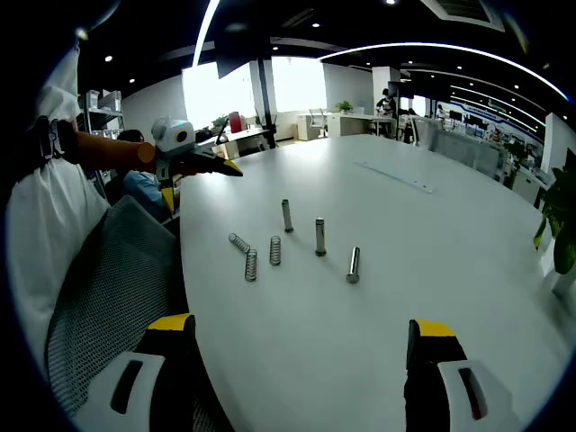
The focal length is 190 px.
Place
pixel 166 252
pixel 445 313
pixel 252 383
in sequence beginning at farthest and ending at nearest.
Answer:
pixel 166 252, pixel 445 313, pixel 252 383

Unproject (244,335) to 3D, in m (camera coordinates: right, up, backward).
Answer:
(-0.059, -0.117, -0.186)

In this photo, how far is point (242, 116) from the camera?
2111 mm

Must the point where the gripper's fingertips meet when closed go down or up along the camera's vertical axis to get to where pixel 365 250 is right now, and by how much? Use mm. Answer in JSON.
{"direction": "up", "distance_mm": 32}

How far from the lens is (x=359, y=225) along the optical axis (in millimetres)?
328

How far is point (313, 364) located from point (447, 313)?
0.175 m

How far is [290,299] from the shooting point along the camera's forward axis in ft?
0.731

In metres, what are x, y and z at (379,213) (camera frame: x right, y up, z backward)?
(0.163, 0.034, -0.351)

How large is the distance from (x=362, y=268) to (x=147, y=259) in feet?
1.082

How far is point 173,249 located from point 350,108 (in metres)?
4.783

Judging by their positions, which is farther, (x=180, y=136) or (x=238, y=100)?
(x=238, y=100)

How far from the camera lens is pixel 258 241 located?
1.038 ft

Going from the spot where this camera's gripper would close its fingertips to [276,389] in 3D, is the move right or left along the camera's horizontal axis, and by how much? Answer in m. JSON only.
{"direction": "left", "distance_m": 0.023}

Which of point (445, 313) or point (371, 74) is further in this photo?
point (371, 74)

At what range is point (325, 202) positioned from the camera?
15.91 inches

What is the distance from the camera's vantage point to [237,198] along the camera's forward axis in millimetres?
459

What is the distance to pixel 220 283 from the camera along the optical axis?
0.248m

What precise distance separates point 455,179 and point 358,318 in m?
0.650

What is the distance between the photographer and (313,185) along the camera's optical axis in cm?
47.4

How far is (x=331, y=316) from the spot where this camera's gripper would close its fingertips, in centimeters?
8.8

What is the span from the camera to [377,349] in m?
0.157

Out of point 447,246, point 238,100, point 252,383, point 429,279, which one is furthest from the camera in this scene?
point 238,100

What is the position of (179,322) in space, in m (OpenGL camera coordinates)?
(-0.067, -0.052, -0.084)

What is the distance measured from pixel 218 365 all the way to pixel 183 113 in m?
4.520

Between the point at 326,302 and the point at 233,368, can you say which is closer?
the point at 233,368

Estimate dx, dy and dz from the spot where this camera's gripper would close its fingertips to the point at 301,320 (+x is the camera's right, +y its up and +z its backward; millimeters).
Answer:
(2, -39, -72)

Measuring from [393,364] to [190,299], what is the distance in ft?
0.872
